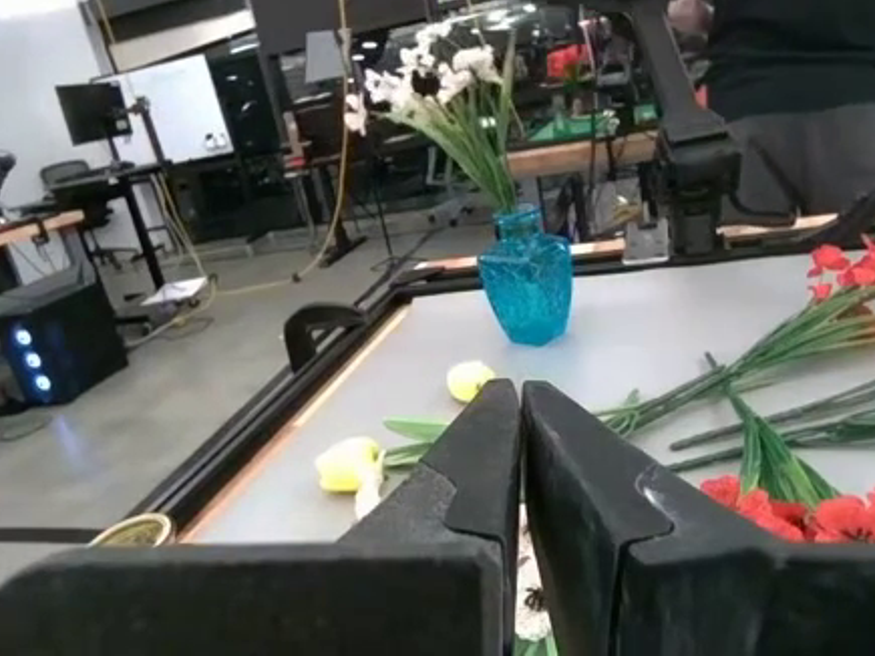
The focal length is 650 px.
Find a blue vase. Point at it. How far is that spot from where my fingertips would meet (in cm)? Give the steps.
Where the fingertips would meet: at (518, 414), depth ~ 11.0 cm
Blue vase: at (526, 282), depth ~ 60.2 cm
Forward = object depth - fingertip depth = 60.2 - 11.0 = 49.2 cm
Right of the fingertips ~ 5.3 cm
Down from the fingertips ~ -3.5 cm
Distance = sqrt(forward**2 + right**2 + down**2) = sqrt(49.2**2 + 5.3**2 + (-3.5)**2) = 49.6 cm
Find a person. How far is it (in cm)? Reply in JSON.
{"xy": [813, 53], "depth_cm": 104.7}
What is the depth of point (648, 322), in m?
0.609
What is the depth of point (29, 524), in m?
2.203
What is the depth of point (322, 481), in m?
0.446
